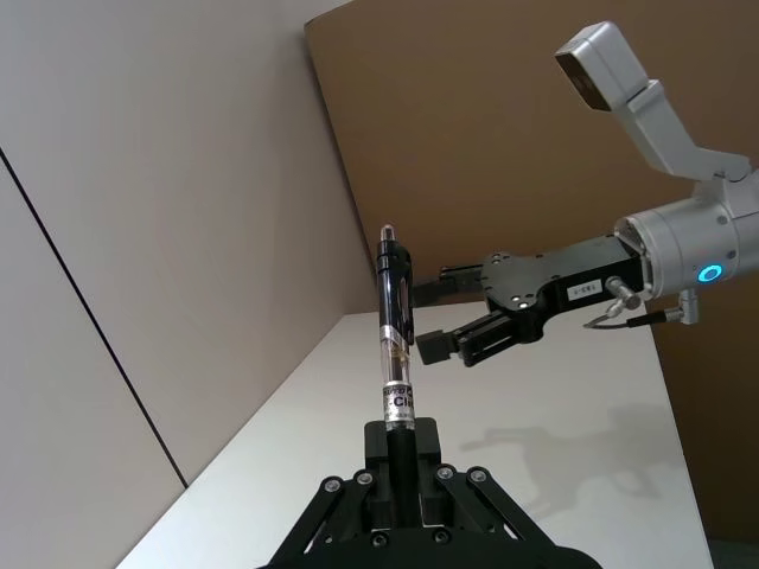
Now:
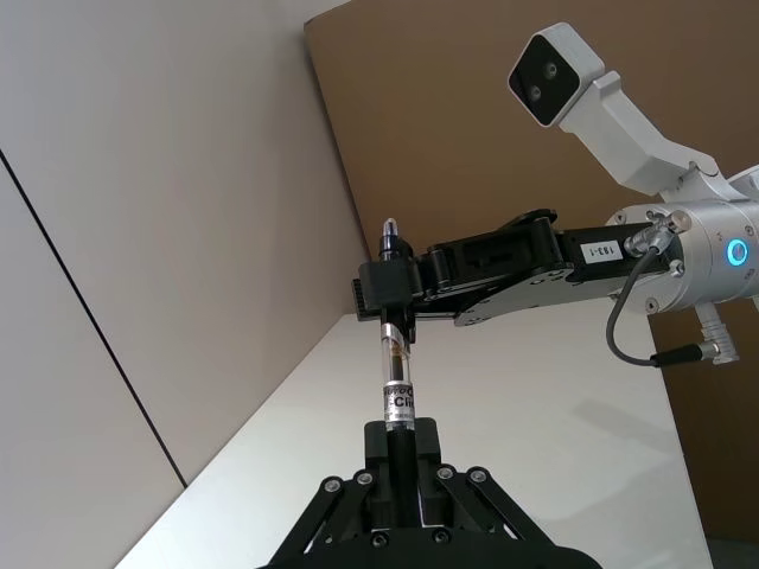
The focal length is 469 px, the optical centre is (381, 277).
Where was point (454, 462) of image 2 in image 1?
[453, 462]
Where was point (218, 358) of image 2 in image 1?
[218, 358]
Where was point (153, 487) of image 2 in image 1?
[153, 487]
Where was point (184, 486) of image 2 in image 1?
[185, 487]
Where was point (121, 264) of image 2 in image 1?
[121, 264]
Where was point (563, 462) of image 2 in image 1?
[564, 463]
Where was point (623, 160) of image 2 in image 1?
moved
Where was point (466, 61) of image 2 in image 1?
[467, 61]
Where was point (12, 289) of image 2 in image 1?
[12, 289]
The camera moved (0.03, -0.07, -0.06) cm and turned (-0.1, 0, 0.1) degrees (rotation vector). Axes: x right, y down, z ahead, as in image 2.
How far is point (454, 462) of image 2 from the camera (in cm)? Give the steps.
In image 1: (453, 462)
Lens distortion: small
With the camera's turn undone = (453, 462) rotated by (0.1, 0, -0.1) degrees = (453, 461)
Shift in x = 453 - 454 = -1 px, too small to triangulate
Depth by eye ≈ 45.9 cm
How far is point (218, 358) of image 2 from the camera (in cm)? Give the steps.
In image 1: (218, 358)
Lens distortion: small
With the camera's turn undone = (218, 358) rotated by (0.1, 0, -0.1) degrees = (218, 357)
Shift in y = 357 - 358 = -1 px, too small to triangulate
Depth by eye ≈ 60.3 cm
